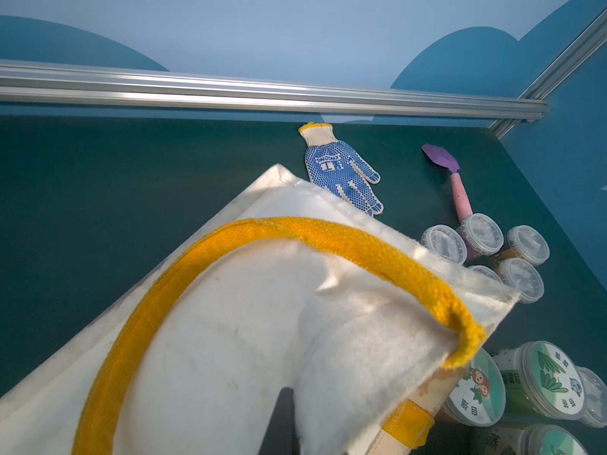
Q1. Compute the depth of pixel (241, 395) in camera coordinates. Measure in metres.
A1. 0.124 m

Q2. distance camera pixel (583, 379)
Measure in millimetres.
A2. 347 mm

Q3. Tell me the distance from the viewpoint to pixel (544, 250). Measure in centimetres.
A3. 44.2 cm

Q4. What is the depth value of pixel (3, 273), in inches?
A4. 10.7 in

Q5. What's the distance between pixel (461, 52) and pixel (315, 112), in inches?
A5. 12.6 in

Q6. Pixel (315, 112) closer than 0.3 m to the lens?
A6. nope

